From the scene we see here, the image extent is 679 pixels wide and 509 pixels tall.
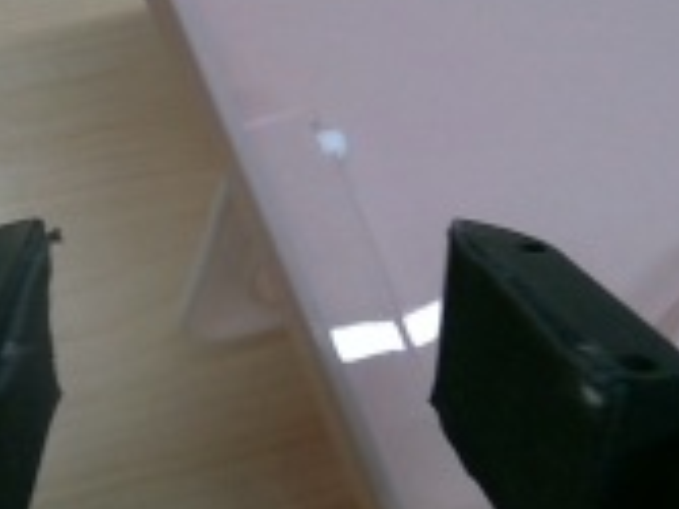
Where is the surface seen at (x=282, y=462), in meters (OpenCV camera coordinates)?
(-0.016, 0.055, 0.239)

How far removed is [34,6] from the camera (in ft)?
0.761

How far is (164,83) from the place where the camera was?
24.4 centimetres

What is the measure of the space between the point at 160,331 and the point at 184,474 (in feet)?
0.123

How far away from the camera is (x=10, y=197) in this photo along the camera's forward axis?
22.0 cm

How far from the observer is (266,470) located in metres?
0.237

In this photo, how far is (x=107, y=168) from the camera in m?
0.233

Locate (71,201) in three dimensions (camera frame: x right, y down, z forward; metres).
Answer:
(-0.071, -0.014, 0.227)

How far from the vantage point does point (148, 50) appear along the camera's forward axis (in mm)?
243

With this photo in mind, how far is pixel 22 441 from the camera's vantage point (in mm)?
82

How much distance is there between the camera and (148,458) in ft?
0.734

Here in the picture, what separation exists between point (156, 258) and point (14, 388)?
6.16 inches

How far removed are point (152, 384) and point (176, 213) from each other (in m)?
0.047

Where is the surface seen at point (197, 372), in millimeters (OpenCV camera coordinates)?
(-38, 31, 233)

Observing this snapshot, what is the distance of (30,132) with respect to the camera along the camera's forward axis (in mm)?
225
